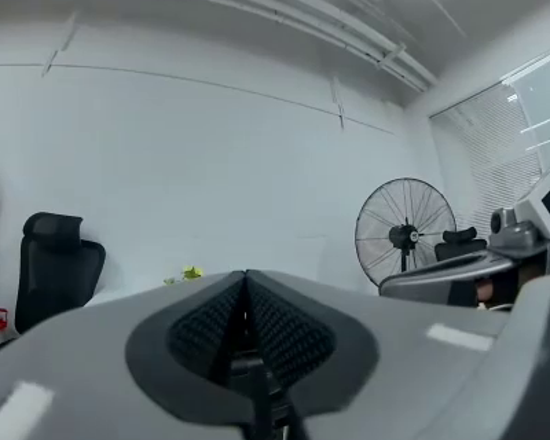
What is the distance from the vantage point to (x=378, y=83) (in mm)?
2316

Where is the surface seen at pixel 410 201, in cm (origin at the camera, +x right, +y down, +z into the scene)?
(98.5, -9.6, 140.5)

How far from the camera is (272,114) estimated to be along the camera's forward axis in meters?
1.472

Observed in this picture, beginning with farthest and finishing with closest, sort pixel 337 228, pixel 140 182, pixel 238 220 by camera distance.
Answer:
pixel 337 228 → pixel 238 220 → pixel 140 182

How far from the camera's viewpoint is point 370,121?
2.064 m

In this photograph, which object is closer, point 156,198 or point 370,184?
point 156,198

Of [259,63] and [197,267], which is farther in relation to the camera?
[259,63]

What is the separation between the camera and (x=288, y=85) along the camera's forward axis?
1579 millimetres

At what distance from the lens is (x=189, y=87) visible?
45.91 inches

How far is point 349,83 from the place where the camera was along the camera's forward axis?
201.0 centimetres

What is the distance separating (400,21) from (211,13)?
2.623 m

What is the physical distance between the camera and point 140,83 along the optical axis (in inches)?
39.63

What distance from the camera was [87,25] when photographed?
75.0 cm

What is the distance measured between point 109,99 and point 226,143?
2.776 ft

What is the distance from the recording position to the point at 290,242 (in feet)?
4.795

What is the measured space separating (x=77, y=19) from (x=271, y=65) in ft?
5.869

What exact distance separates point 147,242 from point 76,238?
14.89 inches

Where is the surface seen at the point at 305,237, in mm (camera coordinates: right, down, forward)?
(222, 126, 1522)

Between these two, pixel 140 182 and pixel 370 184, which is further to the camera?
pixel 370 184

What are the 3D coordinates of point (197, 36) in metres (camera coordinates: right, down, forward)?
(-0.619, -1.499, 1.201)

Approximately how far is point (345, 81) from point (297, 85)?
2.540 ft

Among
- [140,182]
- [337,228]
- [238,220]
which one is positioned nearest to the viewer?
[140,182]

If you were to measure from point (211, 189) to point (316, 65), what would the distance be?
177.1 centimetres
